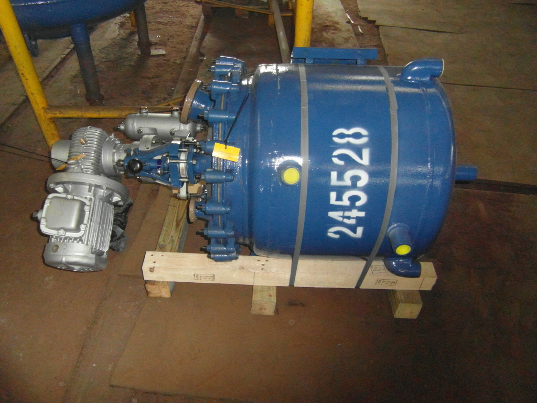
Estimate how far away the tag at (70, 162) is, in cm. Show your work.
Edges: (55, 170), (84, 153)
Physical span ≈ 11.8 cm
Span in the image = √((84 - 55)² + (170 - 153)²) = 34 px
Focal length ≈ 370 px
Depth = focal length × physical span / span in the image = 370 × 11.8 / 34 = 128.4 cm
